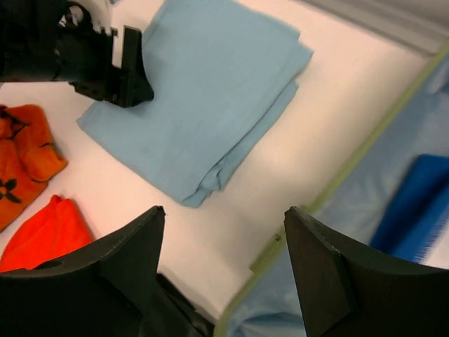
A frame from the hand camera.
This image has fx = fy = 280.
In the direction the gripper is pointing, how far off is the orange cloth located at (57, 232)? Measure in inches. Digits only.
5.2
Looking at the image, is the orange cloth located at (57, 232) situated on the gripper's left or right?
left
